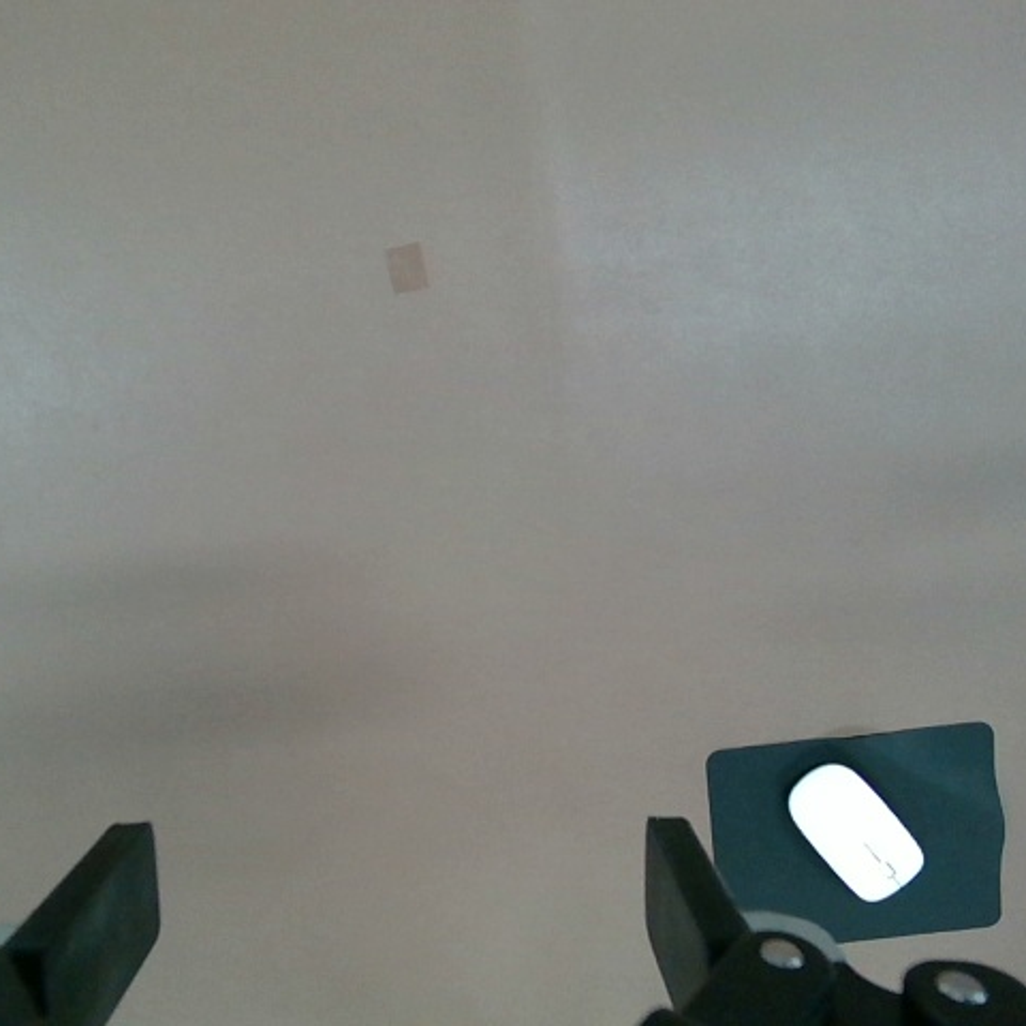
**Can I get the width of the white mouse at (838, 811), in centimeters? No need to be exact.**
6 centimeters.

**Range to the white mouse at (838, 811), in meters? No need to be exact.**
0.58 meters.

